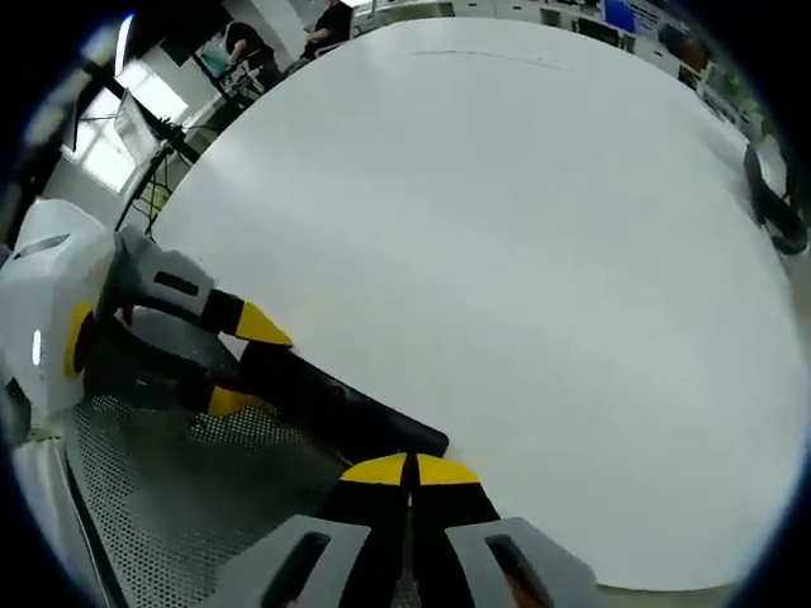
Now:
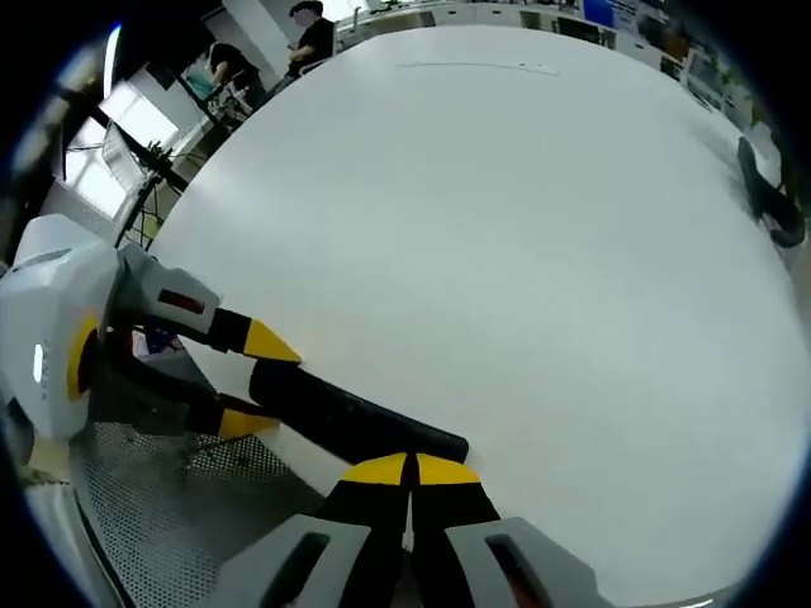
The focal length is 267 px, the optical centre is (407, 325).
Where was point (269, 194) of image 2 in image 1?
[274, 174]
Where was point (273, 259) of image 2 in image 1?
[273, 237]
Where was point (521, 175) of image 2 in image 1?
[526, 169]
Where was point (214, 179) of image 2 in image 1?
[220, 158]
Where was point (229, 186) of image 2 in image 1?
[235, 166]
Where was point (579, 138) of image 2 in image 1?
[587, 139]
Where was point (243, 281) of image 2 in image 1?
[243, 259]
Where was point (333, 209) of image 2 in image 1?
[337, 191]
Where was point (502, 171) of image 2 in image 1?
[507, 164]
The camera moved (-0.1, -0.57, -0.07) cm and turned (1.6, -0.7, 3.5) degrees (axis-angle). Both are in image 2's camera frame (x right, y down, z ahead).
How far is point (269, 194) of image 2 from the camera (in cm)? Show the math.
In image 1: (274, 174)
Lens distortion: too large to triangulate
Depth by eye ≈ 25.8 cm
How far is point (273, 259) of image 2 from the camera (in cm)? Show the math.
In image 1: (273, 237)
Lens distortion: too large to triangulate
Depth by eye ≈ 21.5 cm
